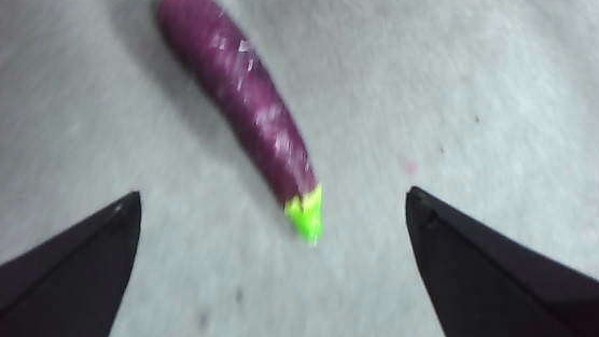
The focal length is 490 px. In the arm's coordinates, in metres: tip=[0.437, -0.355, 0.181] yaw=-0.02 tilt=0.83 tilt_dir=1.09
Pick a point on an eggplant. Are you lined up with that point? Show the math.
Eggplant: pixel (237, 107)
Spot straight below the gripper: (148, 250)
Gap right in the image ≈ 0.037 m
Gap up in the image ≈ 0.078 m
Image right, in the arm's axes = (cos(yaw), sin(yaw)) = (cos(-0.02), sin(-0.02)) = (1.000, -0.020)
Image up, in the arm's axes = (-sin(yaw), cos(yaw)) = (0.020, 1.000)
Move = gap right · image right + gap up · image up = 0.037 · (1.000, -0.020) + 0.078 · (0.020, 1.000) = (0.039, 0.077) m
Goal = tip + move = (0.437, -0.355) + (0.039, 0.077) = (0.476, -0.278) m
Distance to move = √(0.039² + 0.077²) = 0.086 m
Lined up (within 0.02 m)? 0.086 ≥ 0.02, so no
